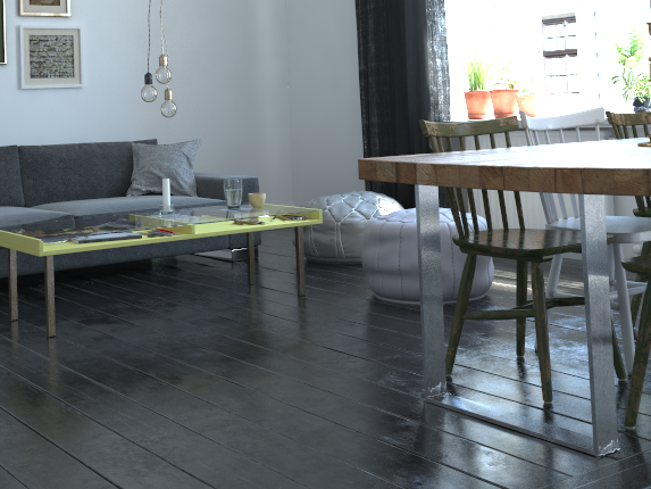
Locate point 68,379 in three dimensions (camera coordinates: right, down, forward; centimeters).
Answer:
(-86, 45, 344)

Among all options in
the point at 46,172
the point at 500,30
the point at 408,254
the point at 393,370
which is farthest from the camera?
the point at 500,30

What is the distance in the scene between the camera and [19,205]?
5.80m

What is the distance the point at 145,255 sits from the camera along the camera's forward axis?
18.2 feet

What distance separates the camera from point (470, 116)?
6.24m

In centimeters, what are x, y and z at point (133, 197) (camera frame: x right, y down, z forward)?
(-114, -27, 594)

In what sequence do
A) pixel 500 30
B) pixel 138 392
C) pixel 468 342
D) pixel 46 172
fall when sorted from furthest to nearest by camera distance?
pixel 500 30 > pixel 46 172 > pixel 468 342 > pixel 138 392

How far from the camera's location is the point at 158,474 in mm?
2563

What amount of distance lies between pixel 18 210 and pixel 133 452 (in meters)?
2.89

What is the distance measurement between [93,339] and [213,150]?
10.6ft

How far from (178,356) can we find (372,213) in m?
2.17

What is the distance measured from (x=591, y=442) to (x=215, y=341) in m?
1.65

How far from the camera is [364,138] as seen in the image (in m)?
6.60

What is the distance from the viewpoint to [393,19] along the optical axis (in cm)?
621

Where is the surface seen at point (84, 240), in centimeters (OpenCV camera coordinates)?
(-99, -1, 414)

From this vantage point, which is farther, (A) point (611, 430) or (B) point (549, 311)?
(B) point (549, 311)

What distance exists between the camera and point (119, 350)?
3810 millimetres

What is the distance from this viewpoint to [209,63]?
7002 mm

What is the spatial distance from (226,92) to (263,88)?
1.05ft

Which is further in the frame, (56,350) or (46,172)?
(46,172)

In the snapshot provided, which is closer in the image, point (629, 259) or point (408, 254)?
point (629, 259)

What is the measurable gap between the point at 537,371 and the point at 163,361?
1.28 metres

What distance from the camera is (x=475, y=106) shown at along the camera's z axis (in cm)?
621
